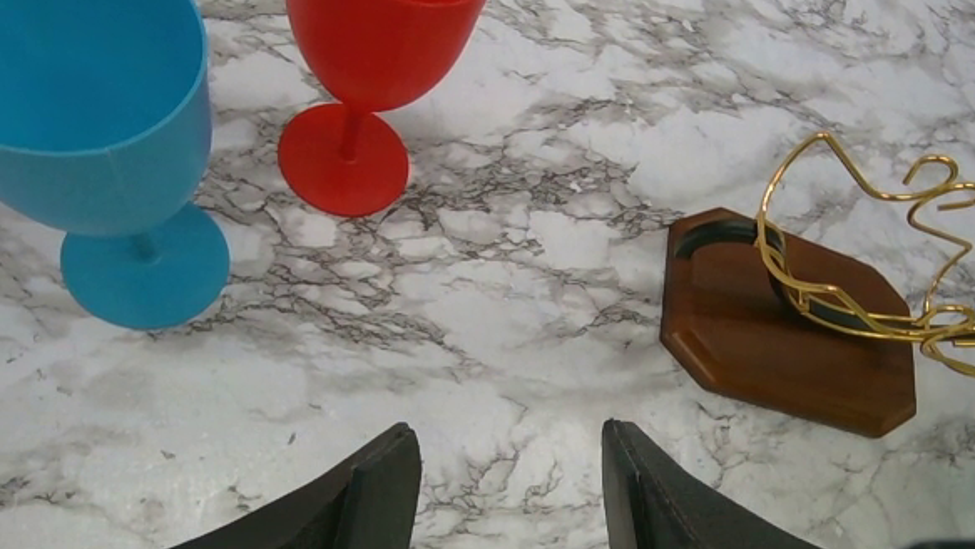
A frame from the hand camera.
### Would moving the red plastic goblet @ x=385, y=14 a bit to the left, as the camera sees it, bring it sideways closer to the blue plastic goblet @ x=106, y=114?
yes

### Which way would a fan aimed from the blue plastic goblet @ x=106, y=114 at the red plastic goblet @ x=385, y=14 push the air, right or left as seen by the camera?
right

